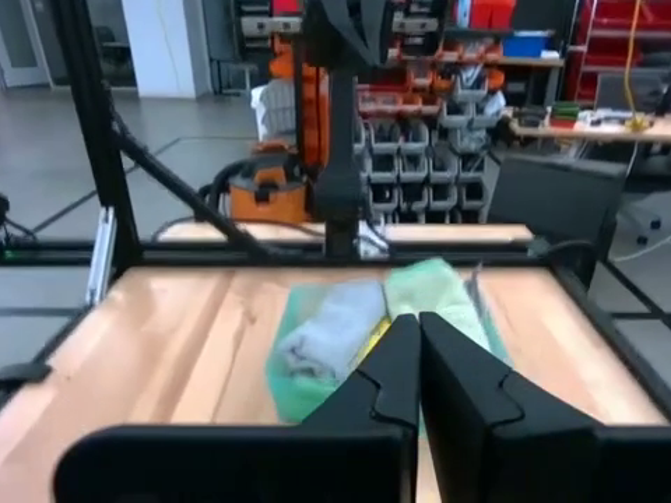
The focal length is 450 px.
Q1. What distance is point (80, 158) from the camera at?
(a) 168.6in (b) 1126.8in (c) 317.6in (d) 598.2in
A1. a

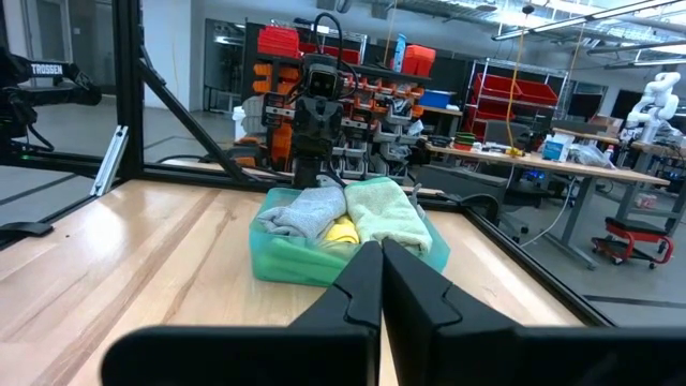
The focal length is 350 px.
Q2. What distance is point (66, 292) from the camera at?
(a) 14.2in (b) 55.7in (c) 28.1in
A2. a

